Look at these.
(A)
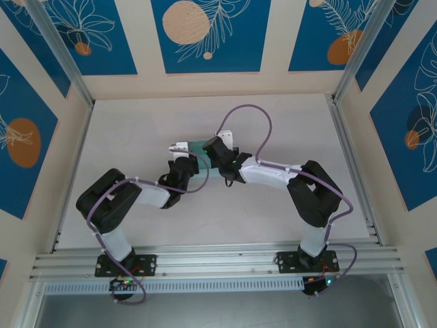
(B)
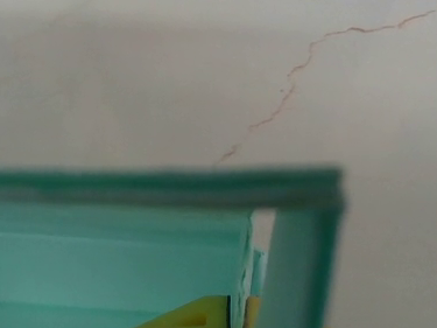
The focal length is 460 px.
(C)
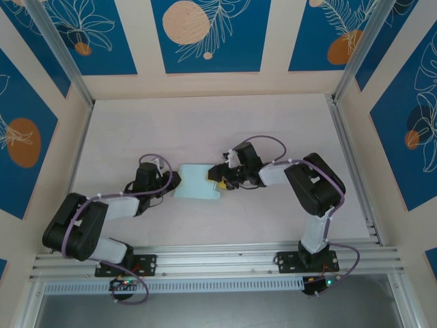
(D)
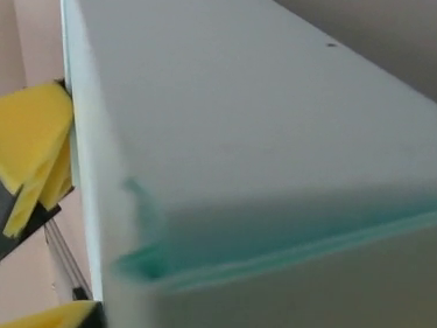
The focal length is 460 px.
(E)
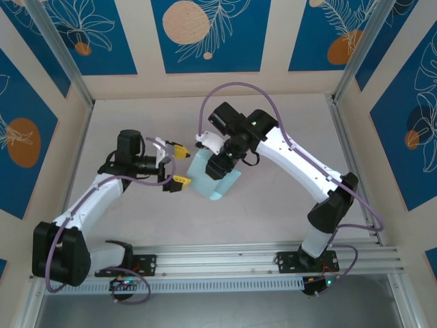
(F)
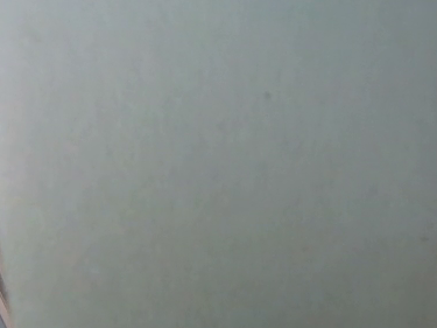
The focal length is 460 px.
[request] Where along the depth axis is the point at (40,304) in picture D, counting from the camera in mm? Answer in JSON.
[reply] {"answer_mm": 735}
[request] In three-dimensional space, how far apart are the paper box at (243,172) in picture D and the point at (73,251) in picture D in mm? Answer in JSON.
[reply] {"answer_mm": 507}
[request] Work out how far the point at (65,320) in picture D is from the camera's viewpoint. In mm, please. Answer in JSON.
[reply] {"answer_mm": 81}
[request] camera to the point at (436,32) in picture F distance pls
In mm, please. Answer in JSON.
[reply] {"answer_mm": 32}
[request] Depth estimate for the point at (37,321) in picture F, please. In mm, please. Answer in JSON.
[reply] {"answer_mm": 42}
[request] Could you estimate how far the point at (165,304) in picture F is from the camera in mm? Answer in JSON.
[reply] {"answer_mm": 42}
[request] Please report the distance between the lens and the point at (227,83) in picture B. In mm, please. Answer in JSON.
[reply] {"answer_mm": 224}
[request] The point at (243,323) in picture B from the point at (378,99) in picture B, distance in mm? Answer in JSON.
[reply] {"answer_mm": 170}
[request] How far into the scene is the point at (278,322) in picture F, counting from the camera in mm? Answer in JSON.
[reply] {"answer_mm": 44}
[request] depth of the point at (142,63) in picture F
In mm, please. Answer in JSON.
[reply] {"answer_mm": 34}
